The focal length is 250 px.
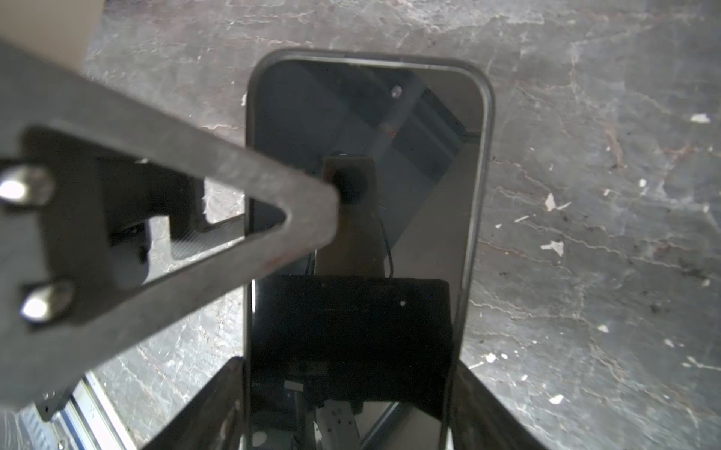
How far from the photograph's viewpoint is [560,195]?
0.482 ft

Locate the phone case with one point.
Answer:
(428, 233)

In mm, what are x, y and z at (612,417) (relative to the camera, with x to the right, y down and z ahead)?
(142, 96, 135)

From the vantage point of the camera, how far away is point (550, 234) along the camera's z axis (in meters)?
0.148

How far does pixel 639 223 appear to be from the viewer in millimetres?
135

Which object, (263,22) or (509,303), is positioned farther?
(263,22)

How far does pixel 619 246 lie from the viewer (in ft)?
0.450

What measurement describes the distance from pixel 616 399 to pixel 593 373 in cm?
1.5

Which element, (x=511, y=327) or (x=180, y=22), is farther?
(x=180, y=22)

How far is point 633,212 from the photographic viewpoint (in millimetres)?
136

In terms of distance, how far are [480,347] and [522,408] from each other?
0.098 metres

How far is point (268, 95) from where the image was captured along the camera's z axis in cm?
7.8

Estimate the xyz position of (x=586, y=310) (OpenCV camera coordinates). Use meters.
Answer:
(0.133, 0.044, 0.140)

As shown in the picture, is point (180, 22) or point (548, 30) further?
point (180, 22)

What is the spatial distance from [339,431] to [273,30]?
10.57 inches

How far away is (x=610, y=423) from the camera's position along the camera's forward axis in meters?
0.135

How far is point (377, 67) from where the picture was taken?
80 mm
